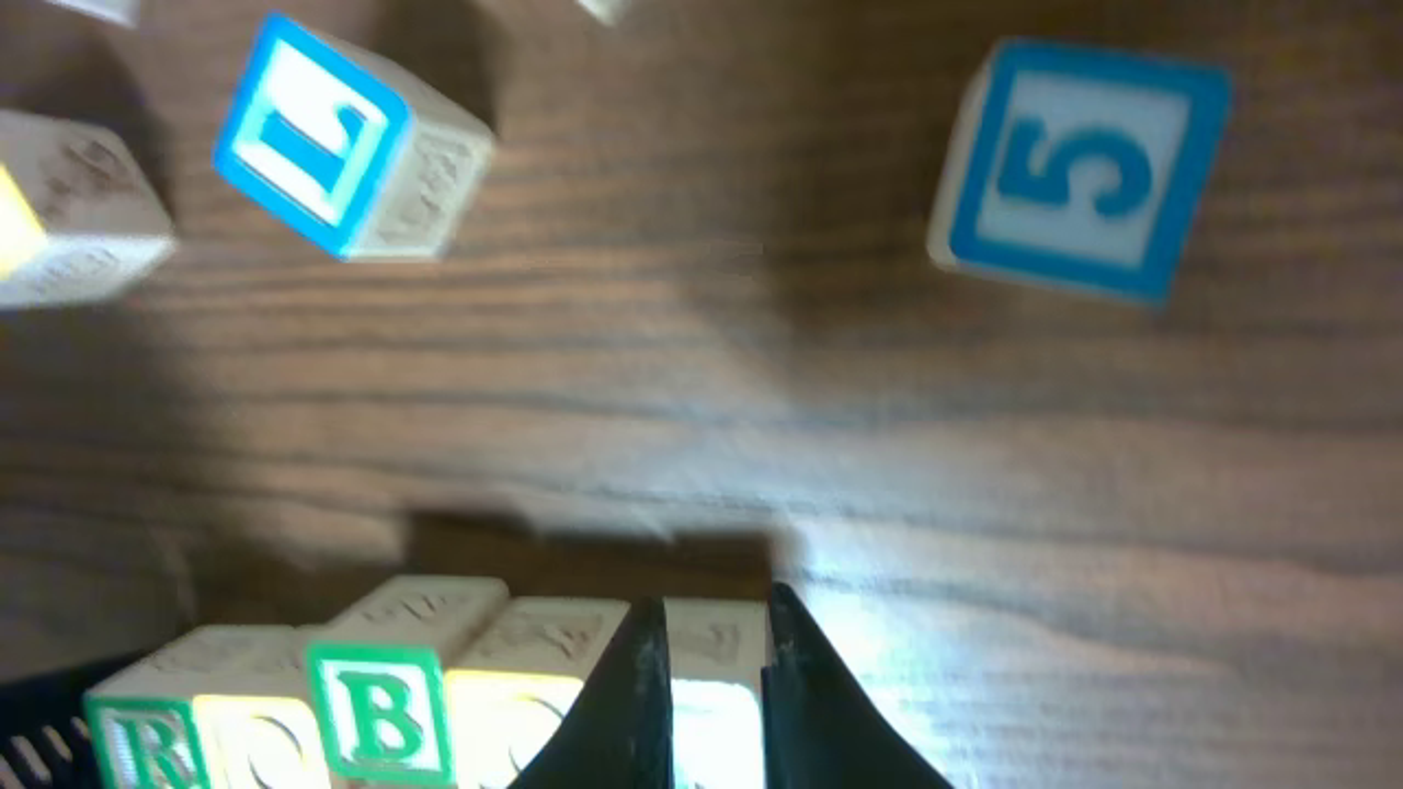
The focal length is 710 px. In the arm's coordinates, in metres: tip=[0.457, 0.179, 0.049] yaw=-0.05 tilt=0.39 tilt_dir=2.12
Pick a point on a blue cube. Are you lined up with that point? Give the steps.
Blue cube: at (1088, 130)
Spot straight below the gripper: (754, 530)
Gap right in the image ≈ 0.050 m
Gap up in the image ≈ 0.070 m
Image right, in the arm's axes = (cos(yaw), sin(yaw)) = (cos(-0.05), sin(-0.05)) = (0.999, -0.050)
Image up, in the arm's axes = (-sin(yaw), cos(yaw)) = (0.050, 0.999)
Move = gap right × image right + gap up × image up = 0.050 × (0.999, -0.050) + 0.070 × (0.050, 0.999) = (0.053, 0.067) m
Target = tip + move = (0.457, 0.179) + (0.053, 0.067) = (0.510, 0.246) m
Length of the move = √(0.053² + 0.067²) = 0.085 m
Lined up (within 0.02 m)? 0.085 ≥ 0.02, so no
